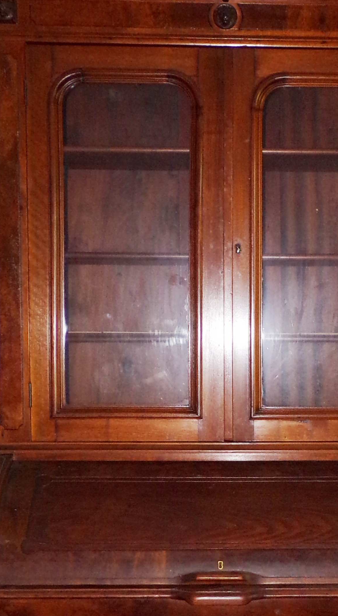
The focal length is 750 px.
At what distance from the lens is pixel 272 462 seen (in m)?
1.86

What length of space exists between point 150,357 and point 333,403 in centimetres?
49

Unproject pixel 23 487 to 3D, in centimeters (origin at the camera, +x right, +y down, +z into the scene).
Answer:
(-36, 44, 181)

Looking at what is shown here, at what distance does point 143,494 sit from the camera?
1.80 metres

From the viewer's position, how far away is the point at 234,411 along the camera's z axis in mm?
1881

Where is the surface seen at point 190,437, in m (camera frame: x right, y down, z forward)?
(0.05, 0.33, 1.88)

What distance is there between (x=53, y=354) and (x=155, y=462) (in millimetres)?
378

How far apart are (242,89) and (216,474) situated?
3.16ft

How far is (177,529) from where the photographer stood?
1709 millimetres

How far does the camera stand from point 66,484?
183cm

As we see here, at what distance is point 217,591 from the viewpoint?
5.28ft

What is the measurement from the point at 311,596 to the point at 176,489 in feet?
1.36

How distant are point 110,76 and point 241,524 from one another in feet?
3.81

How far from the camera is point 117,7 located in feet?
6.46

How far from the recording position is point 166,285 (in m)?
1.97

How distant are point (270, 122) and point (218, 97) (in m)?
0.15

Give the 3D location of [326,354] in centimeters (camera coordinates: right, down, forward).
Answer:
(41, 12, 194)

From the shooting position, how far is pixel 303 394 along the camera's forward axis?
75.6 inches
